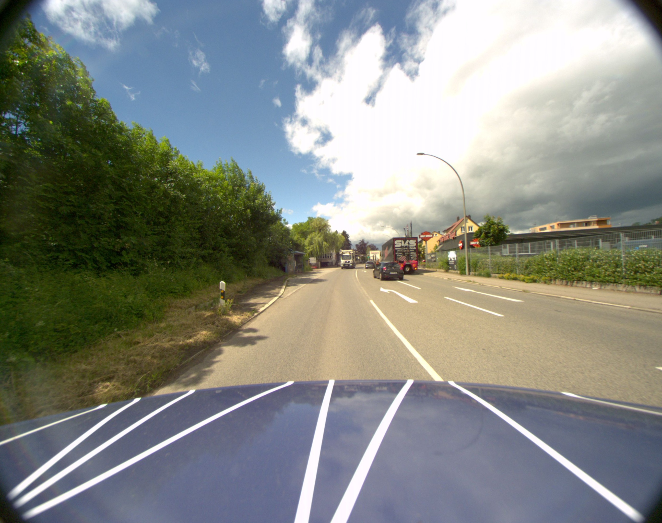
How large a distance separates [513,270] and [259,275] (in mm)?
18780

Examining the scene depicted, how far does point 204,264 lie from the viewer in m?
13.0

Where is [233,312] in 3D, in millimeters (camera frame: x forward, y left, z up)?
(7768, 3300, -1625)

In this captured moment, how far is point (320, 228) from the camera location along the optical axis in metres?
63.1

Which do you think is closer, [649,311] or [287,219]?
[649,311]

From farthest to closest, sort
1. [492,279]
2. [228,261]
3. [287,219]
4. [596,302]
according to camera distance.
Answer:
[287,219]
[492,279]
[228,261]
[596,302]

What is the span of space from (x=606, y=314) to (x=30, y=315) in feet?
42.4

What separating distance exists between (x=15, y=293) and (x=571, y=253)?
18.0 m

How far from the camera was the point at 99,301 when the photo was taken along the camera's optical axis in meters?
5.02

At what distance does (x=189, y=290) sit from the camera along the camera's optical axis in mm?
8496

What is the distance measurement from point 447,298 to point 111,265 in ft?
38.3

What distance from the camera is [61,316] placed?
3.78m

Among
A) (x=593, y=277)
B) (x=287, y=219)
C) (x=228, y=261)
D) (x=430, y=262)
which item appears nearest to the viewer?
(x=593, y=277)

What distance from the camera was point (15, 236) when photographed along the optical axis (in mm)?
5448

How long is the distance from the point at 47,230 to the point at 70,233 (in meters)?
0.42

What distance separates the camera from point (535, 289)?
11.0 metres

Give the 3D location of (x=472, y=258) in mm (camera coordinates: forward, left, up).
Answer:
(18503, -11129, 416)

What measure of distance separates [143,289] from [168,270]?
3447mm

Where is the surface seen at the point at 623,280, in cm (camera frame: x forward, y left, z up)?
(857, -1073, -59)

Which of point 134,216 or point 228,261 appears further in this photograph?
point 228,261

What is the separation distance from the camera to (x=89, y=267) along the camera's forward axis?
20.7 ft

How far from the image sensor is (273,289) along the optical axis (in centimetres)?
1405

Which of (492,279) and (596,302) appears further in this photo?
(492,279)
